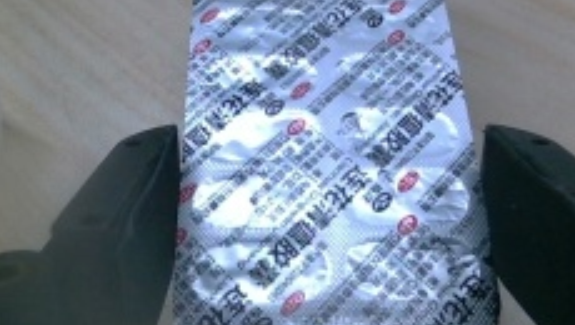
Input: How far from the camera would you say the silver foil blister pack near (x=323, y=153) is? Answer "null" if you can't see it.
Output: Around 0.096 metres.
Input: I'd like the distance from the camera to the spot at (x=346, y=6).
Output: Around 0.118 metres.
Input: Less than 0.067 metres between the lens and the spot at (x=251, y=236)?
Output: Nope.
